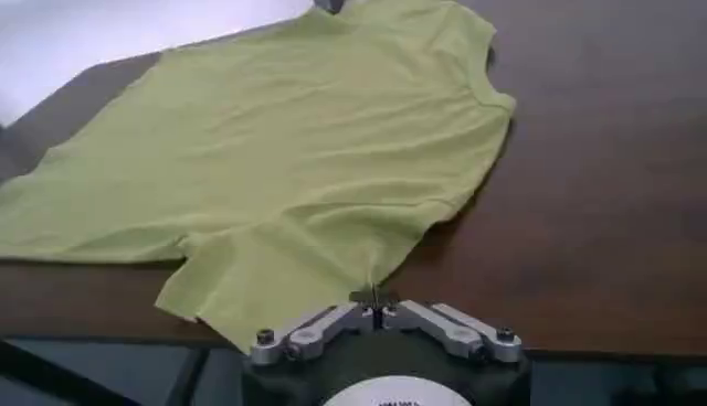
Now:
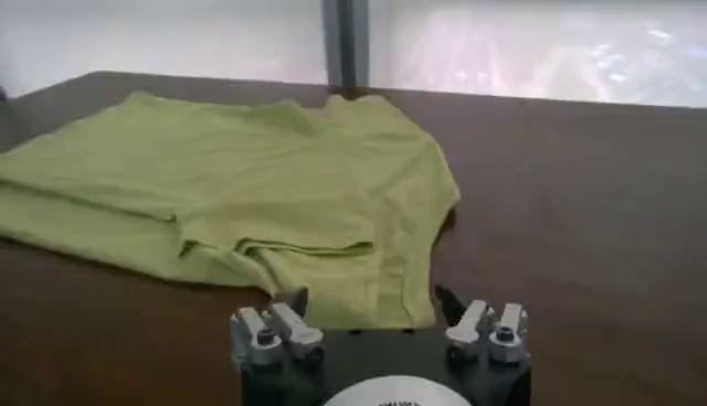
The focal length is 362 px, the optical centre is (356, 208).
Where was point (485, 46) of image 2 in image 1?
out of view
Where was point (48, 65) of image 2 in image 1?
[31, 89]
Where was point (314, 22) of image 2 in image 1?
out of view
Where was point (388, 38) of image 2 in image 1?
out of view
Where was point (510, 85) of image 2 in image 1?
out of view
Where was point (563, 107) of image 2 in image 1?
out of view
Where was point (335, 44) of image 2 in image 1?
out of view
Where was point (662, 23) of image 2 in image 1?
out of view
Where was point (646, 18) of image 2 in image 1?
out of view
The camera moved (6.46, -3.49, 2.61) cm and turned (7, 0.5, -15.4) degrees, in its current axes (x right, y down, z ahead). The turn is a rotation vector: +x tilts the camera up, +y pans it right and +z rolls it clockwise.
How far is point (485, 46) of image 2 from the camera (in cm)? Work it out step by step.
In image 1: out of view, so can't triangulate
Depth: about 72.0 cm
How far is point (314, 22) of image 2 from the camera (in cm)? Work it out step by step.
In image 1: out of view, so can't triangulate
Depth: about 78.9 cm
